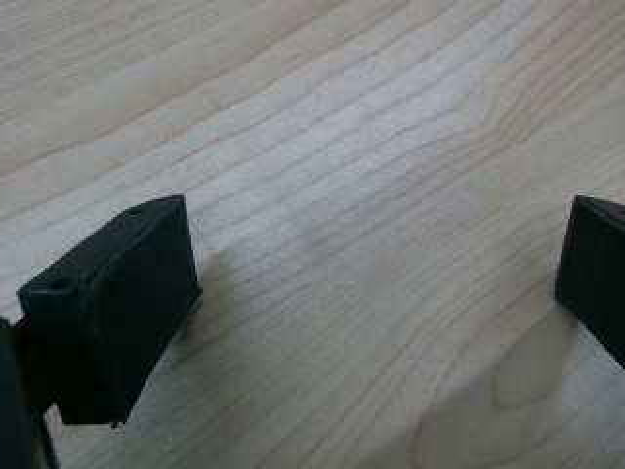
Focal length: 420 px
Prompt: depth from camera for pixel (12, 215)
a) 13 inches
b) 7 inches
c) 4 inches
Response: c

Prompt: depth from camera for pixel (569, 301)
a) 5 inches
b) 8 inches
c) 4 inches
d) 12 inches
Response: c

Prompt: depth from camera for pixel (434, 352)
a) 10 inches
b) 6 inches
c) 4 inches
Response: c

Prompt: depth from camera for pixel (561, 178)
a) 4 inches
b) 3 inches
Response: a

